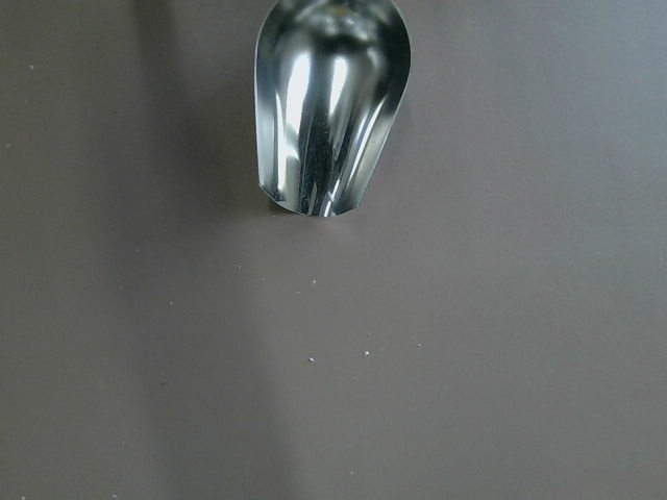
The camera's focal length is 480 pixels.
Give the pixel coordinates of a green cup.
I can't answer that: there isn't a green cup in the photo.
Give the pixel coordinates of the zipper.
I don't see the zipper anywhere in the frame.
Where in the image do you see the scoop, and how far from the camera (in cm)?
(328, 104), 31.4cm
